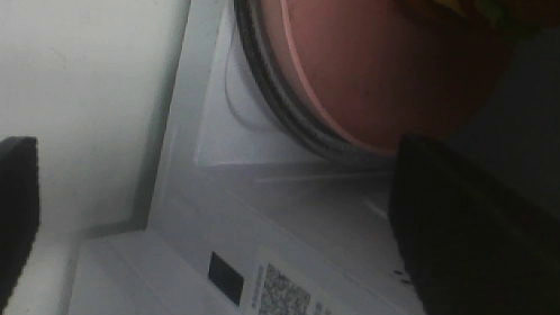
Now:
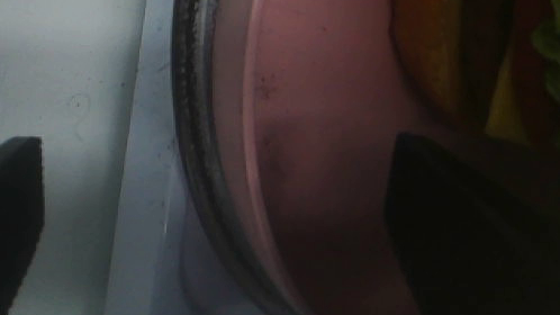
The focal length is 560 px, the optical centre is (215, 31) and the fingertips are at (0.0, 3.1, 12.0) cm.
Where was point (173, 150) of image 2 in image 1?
out of view
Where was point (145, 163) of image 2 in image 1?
[205, 10]
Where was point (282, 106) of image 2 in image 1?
out of view
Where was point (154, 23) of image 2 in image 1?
out of view
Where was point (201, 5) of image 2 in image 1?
out of view
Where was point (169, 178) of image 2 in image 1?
[222, 13]
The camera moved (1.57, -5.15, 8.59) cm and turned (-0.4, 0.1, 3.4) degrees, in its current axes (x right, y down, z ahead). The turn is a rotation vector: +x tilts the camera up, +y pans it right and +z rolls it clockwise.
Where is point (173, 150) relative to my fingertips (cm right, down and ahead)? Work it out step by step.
Match in image 1: out of view, so can't triangulate
Depth by eye ≈ 16.8 cm
Right of the camera = (x - centre x) * depth / focal length = (173 - 215) * 16.8 / 560 = -1.3 cm
Down from the camera = (y - centre y) * depth / focal length = (150 - 31) * 16.8 / 560 = 3.6 cm
Offset = (right, down, depth) - fingertips = (-1.3, 3.6, 16.8) - (0.0, 3.1, 12.0) = (-1.3, 0.5, 4.8) cm
If I closed now, would that point be between the fingertips? no
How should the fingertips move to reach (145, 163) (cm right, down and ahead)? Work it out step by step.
Match in image 1: (205, 10)
Lens distortion: small
Corrected for the turn = (205, 10) rotated by (0.4, -0.1, -3.4) degrees = (203, 7)
Disparity in y = 7 - 163 = -156 px
Pixels from centre = 7 - 31 = -24 px
Depth = (focal length * move down - pixels from centre * move ahead) / disparity = (560 * (-5.15) - (-24) * 8.59) / (-156) = (-2884 - (-206.16)) / (-156) = -2677.84 / (-156) = 17.2 cm
Right of the camera = (x - centre x) * depth / focal length = (145 - 215) * 17.2 / 560 = -2.1 cm
Down from the camera = (y - centre y) * depth / focal length = (163 - 31) * 17.2 / 560 = 4.1 cm
Offset = (right, down, depth) - fingertips = (-2.1, 4.1, 17.2) - (0.0, 3.1, 12.0) = (-2.1, 1.0, 5.2) cm
If I closed now, would that point be between the fingertips? no
